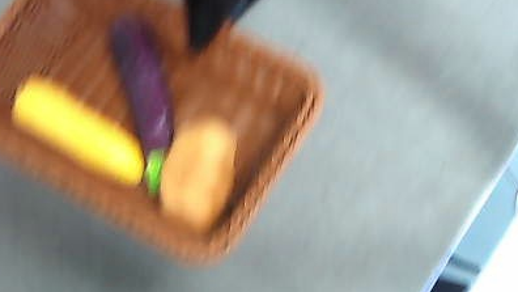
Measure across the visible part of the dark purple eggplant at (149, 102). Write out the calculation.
Real size ≈ 3.8 cm
Edge pixels: (130, 107), (170, 97)
Size in pixels = √((170 − 130)² + (107 − 97)²) = 41 px
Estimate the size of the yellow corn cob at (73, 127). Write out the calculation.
Real size ≈ 12.8 cm
Edge pixels: (17, 94), (143, 169)
Size in pixels = √((143 − 17)² + (169 − 94)²) = 147 px
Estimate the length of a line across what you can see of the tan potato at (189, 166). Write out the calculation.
Real size ≈ 6.4 cm
Edge pixels: (166, 157), (233, 184)
Size in pixels = √((233 − 166)² + (184 − 157)²) = 72 px
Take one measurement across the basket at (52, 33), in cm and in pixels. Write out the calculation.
Real size ≈ 28.7 cm
Edge pixels: (0, 19), (272, 183)
Size in pixels = √((272 − 0)² + (183 − 19)²) = 318 px
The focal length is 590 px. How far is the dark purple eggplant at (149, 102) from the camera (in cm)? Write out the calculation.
Depth = focal length × real size / size in pixels = 590 × 3.8 / 41 = 54.7 cm
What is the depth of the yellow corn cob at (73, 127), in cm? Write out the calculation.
Depth = focal length × real size / size in pixels = 590 × 12.8 / 147 = 51.4 cm
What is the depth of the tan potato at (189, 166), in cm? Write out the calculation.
Depth = focal length × real size / size in pixels = 590 × 6.4 / 72 = 52.4 cm
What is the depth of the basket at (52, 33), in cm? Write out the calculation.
Depth = focal length × real size / size in pixels = 590 × 28.7 / 318 = 53.2 cm
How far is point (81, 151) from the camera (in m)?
0.525
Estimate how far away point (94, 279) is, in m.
0.519
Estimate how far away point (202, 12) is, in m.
0.485
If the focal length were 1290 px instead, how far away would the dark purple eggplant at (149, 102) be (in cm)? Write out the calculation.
Depth = focal length × real size / size in pixels = 1290 × 3.8 / 41 = 119.6 cm
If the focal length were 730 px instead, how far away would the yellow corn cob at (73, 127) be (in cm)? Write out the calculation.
Depth = focal length × real size / size in pixels = 730 × 12.8 / 147 = 63.6 cm
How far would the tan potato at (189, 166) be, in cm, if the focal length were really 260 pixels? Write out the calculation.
Depth = focal length × real size / size in pixels = 260 × 6.4 / 72 = 23.1 cm
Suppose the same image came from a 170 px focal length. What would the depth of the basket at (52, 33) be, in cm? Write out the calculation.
Depth = focal length × real size / size in pixels = 170 × 28.7 / 318 = 15.3 cm
